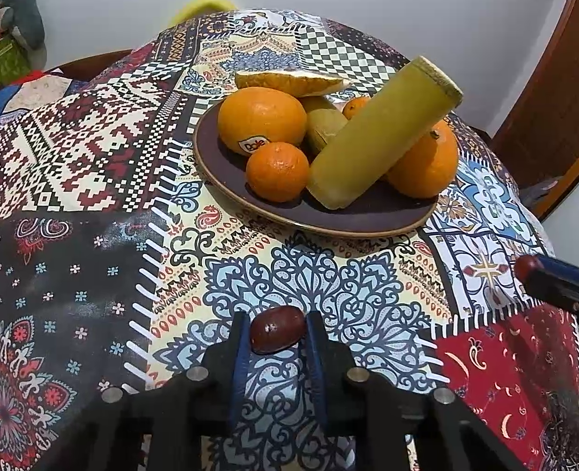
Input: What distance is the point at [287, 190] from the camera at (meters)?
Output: The camera is 0.163 m from the point at [287, 190].
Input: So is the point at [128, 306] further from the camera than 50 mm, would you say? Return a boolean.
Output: true
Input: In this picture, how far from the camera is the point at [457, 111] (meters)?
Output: That's 1.659 m.
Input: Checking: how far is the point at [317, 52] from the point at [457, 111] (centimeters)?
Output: Best guess: 181.3 cm.
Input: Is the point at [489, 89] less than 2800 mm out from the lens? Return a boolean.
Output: true
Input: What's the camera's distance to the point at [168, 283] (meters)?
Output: Close to 0.131 m.
